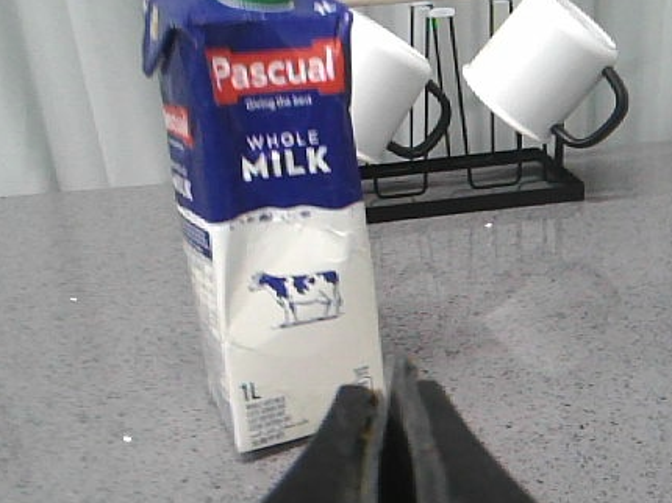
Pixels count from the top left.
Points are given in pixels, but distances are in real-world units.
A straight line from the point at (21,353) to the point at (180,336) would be 96 mm long.
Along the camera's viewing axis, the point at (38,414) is 413 mm out.
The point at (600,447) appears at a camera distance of 333 mm.
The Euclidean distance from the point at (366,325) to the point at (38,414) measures 188 mm.
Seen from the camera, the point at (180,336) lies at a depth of 481 mm.
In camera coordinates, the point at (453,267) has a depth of 533 mm.
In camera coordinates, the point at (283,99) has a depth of 309 mm.
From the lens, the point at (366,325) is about 349 mm away.
